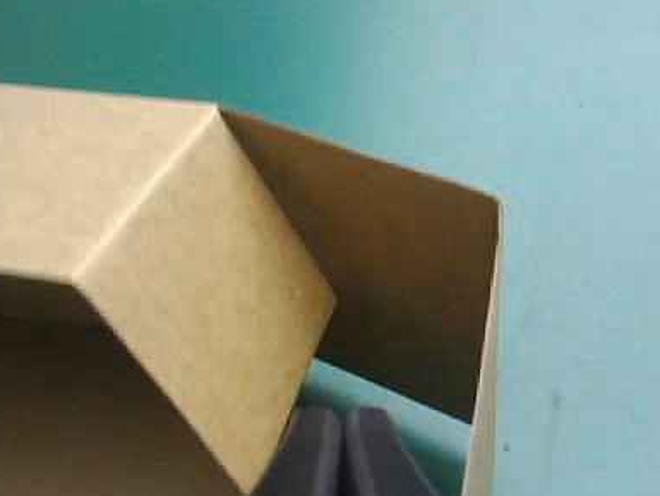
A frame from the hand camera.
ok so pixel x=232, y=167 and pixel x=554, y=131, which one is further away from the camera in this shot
Pixel x=554, y=131.
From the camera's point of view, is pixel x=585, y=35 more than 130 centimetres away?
No.
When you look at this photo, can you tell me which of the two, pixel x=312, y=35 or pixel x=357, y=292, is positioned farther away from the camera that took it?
Pixel x=312, y=35.
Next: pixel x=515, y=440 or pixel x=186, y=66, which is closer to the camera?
Pixel x=515, y=440.
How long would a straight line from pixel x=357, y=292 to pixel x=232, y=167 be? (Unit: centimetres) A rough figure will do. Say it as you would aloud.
Nine centimetres.
